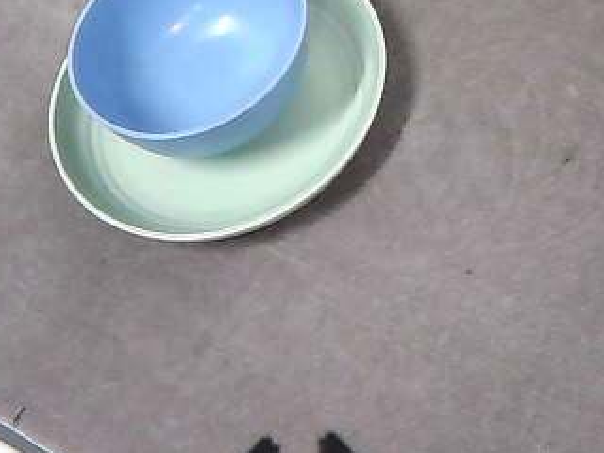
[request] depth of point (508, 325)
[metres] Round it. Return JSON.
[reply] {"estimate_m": 0.41}
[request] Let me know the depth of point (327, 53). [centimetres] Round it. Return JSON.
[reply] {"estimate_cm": 49}
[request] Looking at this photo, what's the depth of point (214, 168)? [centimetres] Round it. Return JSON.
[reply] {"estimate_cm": 48}
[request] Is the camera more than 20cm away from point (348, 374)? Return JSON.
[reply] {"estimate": true}
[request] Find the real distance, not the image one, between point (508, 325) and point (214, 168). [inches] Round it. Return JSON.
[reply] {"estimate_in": 7}
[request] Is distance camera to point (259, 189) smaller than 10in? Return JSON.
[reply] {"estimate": false}
